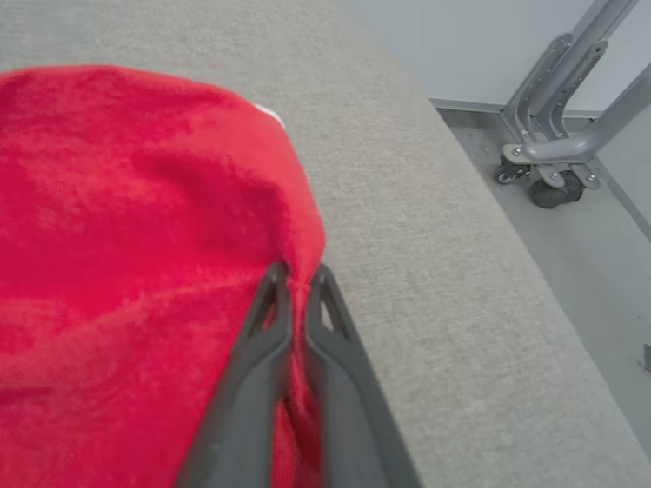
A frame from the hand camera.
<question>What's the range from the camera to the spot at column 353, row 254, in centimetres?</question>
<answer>18.3 cm</answer>
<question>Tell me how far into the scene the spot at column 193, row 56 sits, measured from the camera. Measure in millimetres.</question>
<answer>228 mm</answer>
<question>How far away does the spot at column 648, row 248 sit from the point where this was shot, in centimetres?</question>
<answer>74.6 cm</answer>
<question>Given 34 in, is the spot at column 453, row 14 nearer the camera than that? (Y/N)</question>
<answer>Y</answer>
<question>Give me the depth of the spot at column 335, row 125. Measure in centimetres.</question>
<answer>22.9 cm</answer>
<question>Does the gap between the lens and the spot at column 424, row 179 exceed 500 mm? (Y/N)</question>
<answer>N</answer>
